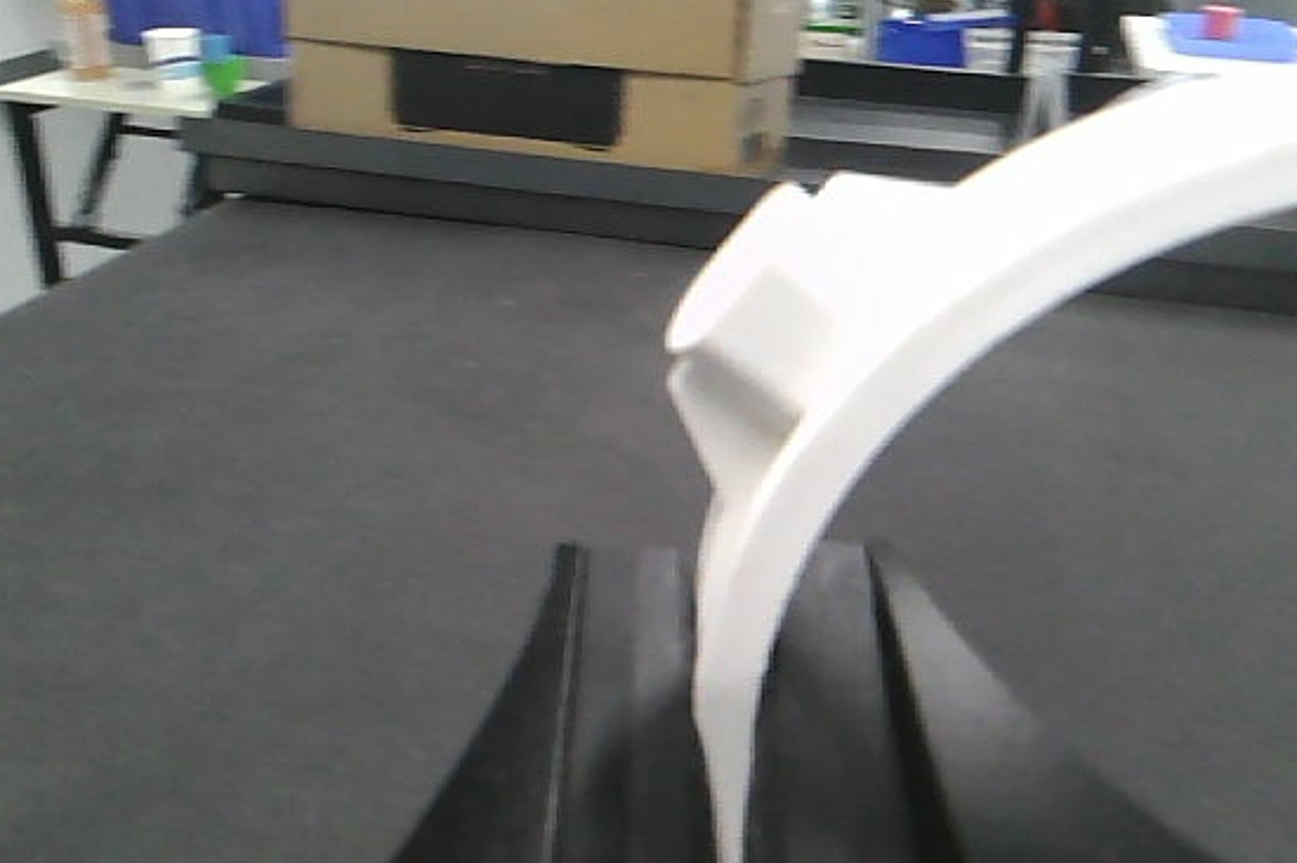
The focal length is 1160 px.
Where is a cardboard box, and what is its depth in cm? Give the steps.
Pixel: (574, 38)
Edge pixels: (288, 19), (796, 54)
Size in pixels = √((796 - 288)² + (54 - 19)²) = 509 px
Physical size ≈ 50.0 cm
Depth = focal length · physical size / size in pixels = 1160 · 50.0 / 509 = 113.9 cm
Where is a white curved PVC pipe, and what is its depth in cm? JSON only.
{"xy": [852, 298], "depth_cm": 9.0}
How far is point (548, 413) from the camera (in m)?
0.816
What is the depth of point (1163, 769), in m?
0.533
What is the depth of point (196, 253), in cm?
107.1
